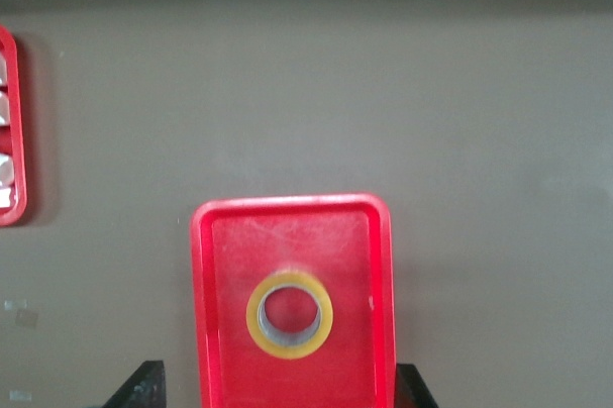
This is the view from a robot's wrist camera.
**Question:** Where's the tape at (283,344) relative to the claw, left or right?
**Answer:** left

**Question:** Still short of the tape at (283,344) after the jaws advance 80 centimetres straight ahead? Yes or no?
**Answer:** no

